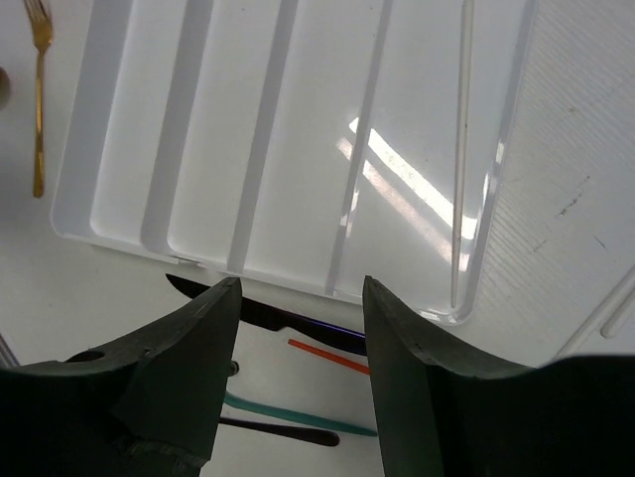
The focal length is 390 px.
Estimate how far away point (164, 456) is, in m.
0.08
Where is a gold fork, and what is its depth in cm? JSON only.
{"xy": [41, 19], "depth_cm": 39.8}
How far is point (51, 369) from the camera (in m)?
0.07
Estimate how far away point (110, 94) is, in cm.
36.8
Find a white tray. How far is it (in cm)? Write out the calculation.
Location: (214, 154)
Edges: (80, 80), (500, 164)
Apparent span = sqrt((500 - 80)^2 + (164 - 80)^2) = 428 px
Actual span ≈ 36.4 cm
Depth = focal length * actual span / apparent span = 390 * 36.4 / 428 = 33.2 cm
